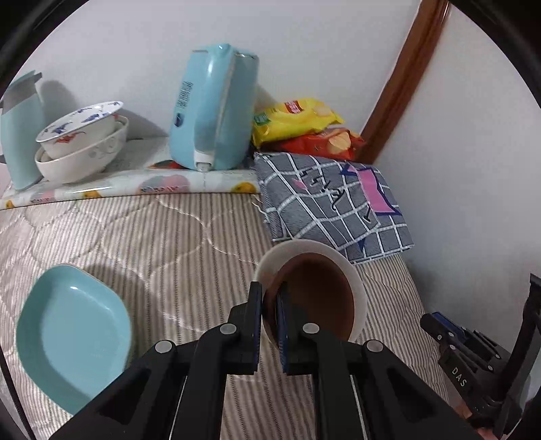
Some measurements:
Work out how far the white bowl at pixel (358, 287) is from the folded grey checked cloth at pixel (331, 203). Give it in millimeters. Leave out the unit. 148
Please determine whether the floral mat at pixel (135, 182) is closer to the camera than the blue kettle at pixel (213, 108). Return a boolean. False
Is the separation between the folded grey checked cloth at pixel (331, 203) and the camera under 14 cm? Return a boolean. False
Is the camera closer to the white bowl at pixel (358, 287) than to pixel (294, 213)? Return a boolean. True
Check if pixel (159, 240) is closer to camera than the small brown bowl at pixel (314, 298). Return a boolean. False
